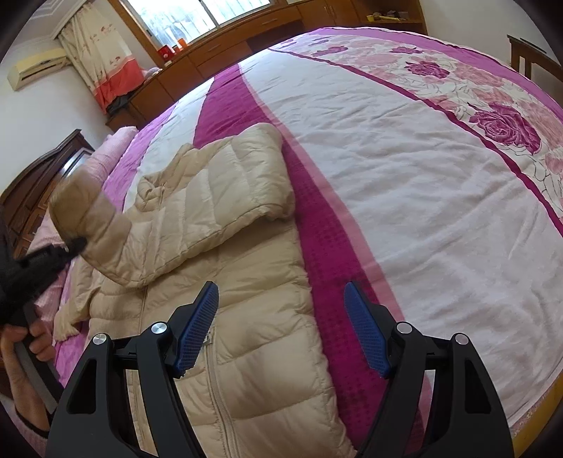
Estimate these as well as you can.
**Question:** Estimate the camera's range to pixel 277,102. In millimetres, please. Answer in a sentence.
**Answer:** From where the picture was taken, pixel 277,102 is about 385 mm away.

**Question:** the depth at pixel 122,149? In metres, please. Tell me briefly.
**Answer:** The distance between the lens and pixel 122,149 is 1.105 m.

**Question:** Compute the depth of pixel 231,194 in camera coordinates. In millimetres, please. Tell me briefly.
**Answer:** From the lens, pixel 231,194 is about 209 mm away.

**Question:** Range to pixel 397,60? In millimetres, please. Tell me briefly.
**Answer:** Pixel 397,60 is at a depth of 317 mm.

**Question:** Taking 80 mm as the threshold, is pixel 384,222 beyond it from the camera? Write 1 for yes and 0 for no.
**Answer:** 1

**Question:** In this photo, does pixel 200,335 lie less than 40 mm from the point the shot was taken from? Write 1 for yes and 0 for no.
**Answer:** 0

